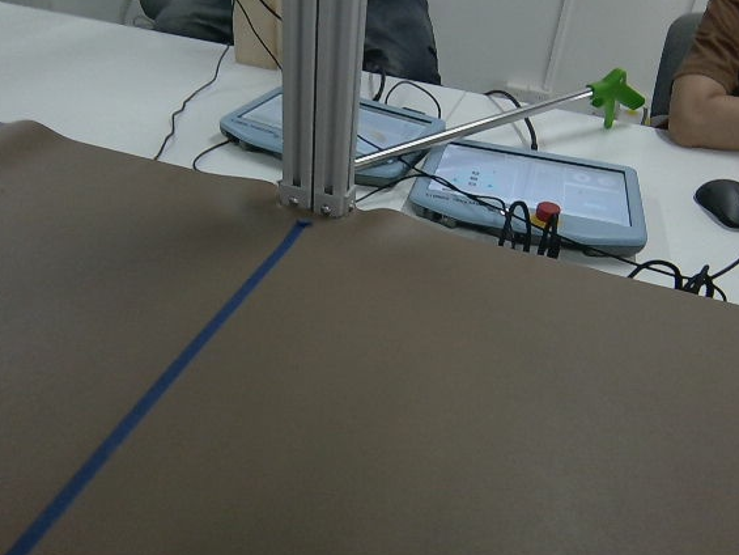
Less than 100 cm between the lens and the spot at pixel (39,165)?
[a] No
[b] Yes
b
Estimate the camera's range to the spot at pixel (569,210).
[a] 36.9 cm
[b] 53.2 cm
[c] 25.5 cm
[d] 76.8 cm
d
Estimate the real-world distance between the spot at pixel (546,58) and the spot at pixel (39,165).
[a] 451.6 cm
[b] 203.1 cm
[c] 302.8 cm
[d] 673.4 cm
b
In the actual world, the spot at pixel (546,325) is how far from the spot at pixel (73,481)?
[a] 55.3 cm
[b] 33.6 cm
b
